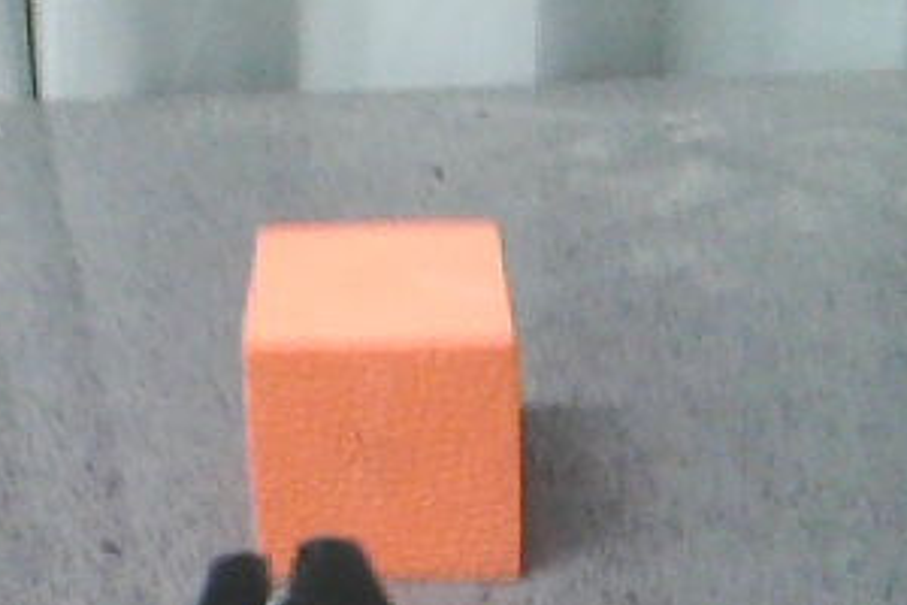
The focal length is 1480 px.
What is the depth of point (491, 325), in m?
0.32
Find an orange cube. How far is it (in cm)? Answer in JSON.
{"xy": [382, 340], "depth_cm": 31.4}
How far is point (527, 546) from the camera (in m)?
0.35
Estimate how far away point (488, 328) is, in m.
0.32
